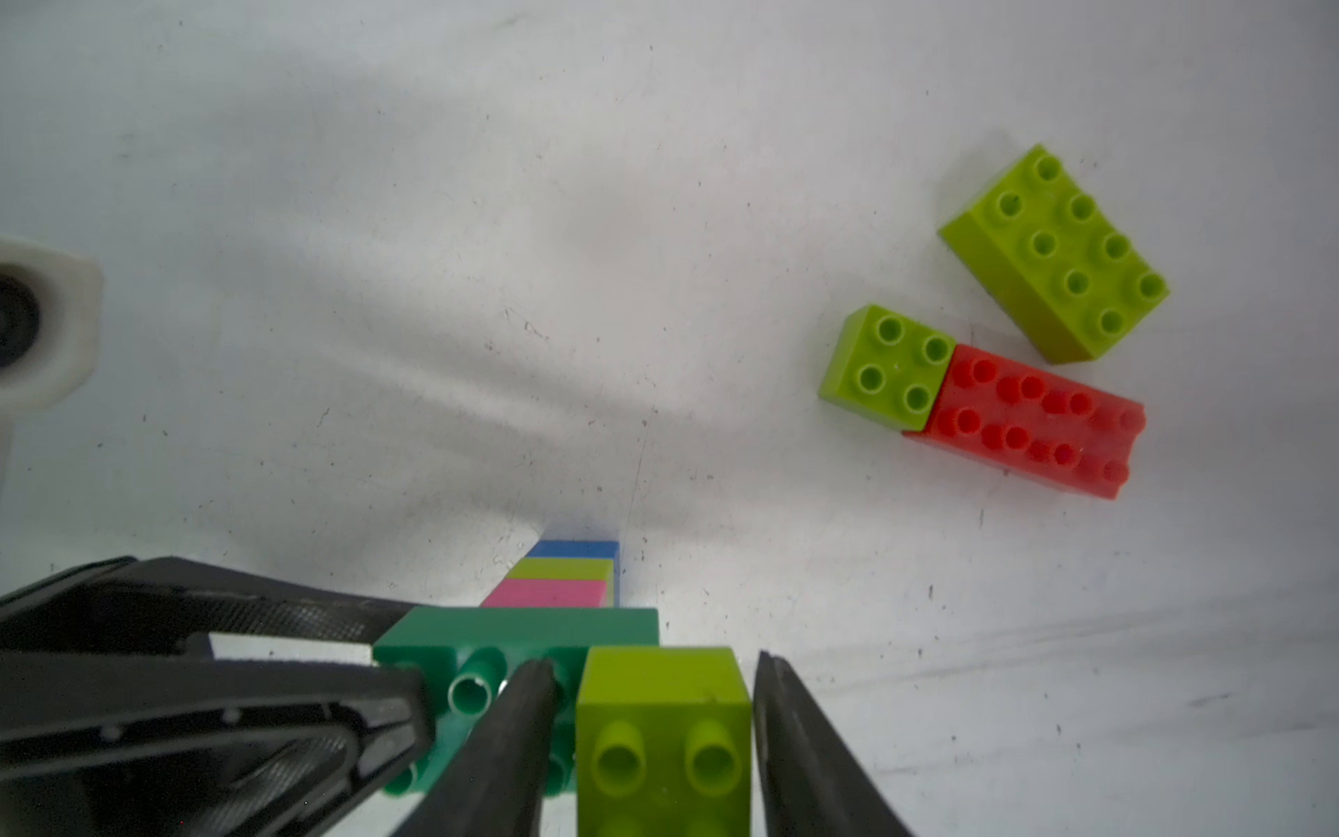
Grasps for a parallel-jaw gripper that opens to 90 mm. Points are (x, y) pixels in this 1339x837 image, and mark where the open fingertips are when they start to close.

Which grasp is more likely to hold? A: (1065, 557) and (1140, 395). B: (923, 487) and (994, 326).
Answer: B

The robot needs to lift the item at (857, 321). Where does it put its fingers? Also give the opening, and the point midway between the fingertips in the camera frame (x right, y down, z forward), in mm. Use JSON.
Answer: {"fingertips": [[935, 483], [987, 331]], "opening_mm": 55, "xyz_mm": [113, -4, 171]}

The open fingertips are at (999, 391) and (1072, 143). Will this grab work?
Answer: No

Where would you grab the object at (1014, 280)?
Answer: [[948, 177], [1125, 359]]

